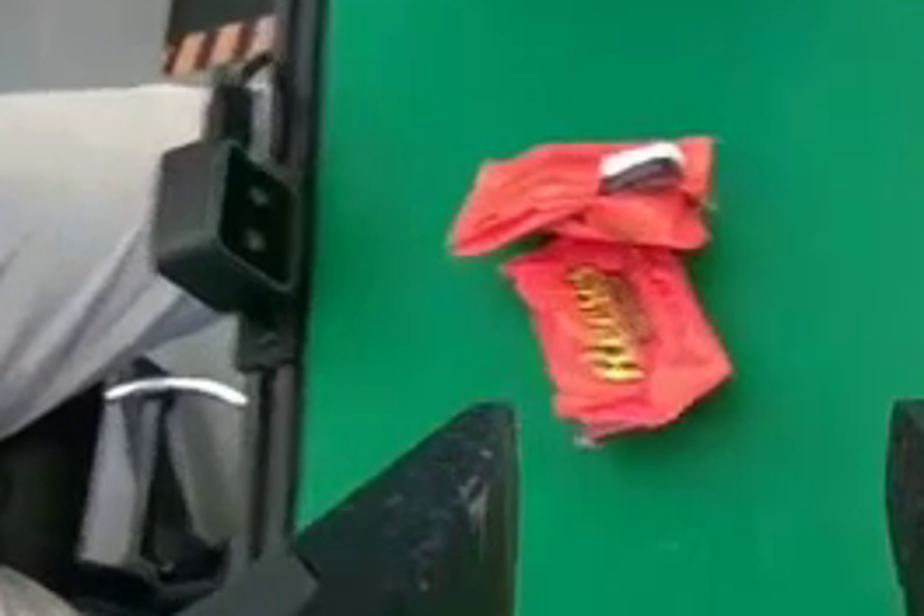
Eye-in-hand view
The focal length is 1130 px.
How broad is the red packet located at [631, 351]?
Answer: Approx. 4.9 centimeters
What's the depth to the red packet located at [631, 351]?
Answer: Approx. 33.5 centimeters
